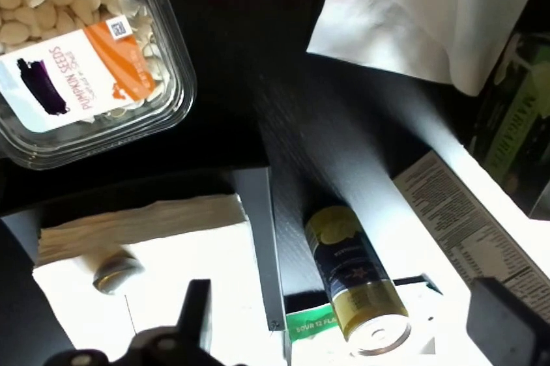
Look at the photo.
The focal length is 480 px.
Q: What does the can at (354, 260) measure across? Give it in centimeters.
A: The can at (354, 260): about 5.2 cm.
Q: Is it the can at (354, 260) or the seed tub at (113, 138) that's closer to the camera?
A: The seed tub is nearer the lens.
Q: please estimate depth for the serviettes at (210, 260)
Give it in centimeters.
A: Close to 37.1 cm.
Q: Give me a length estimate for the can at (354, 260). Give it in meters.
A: Around 0.146 m long.
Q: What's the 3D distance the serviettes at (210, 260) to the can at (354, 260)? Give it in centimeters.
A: I get 12.6 cm.
